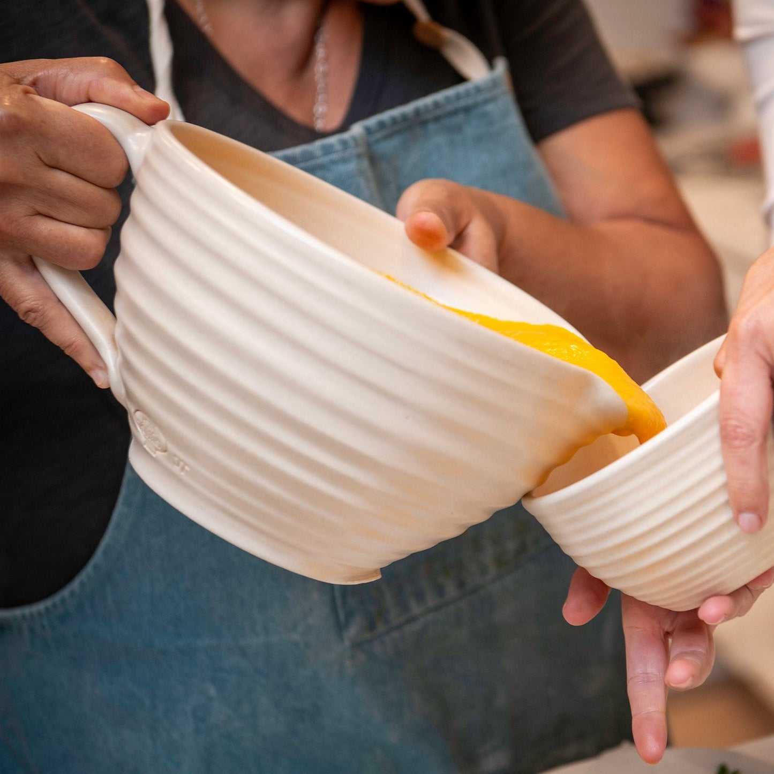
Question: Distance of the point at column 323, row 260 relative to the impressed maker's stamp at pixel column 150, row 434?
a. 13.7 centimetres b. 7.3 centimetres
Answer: a

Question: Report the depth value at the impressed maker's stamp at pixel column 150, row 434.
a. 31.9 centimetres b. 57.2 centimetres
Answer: b

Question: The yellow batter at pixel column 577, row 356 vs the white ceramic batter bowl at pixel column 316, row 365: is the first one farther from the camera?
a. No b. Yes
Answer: b

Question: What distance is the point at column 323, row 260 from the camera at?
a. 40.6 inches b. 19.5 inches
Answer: b

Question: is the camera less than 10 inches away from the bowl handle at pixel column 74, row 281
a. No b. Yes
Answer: a

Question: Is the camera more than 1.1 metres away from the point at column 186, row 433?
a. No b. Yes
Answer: a

